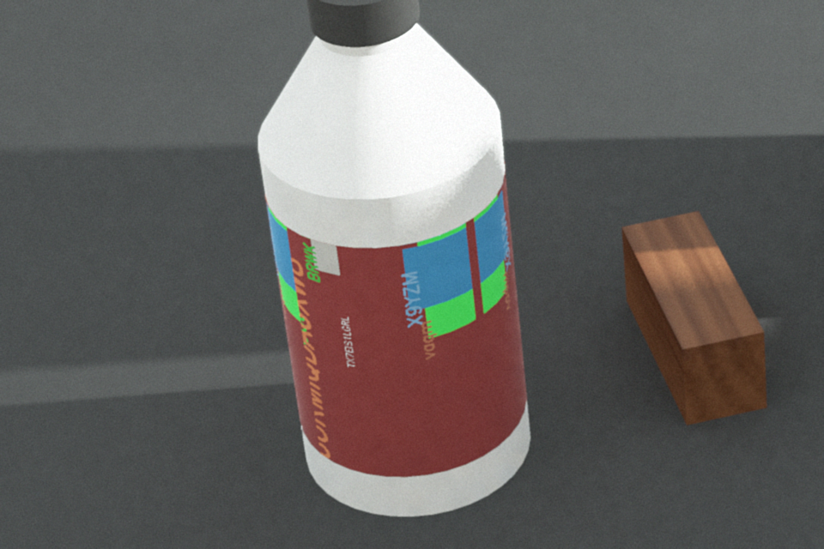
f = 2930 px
- estimated depth of the block at x=694, y=318 (centimetres): 86.9
- estimated depth of the bottle at x=395, y=265 (centimetres): 80.0
- estimated depth of point x=684, y=323 (centimetres): 86.7
- estimated depth of point x=314, y=297 (centimetres): 81.6
- estimated depth of point x=382, y=425 (centimetres): 83.4
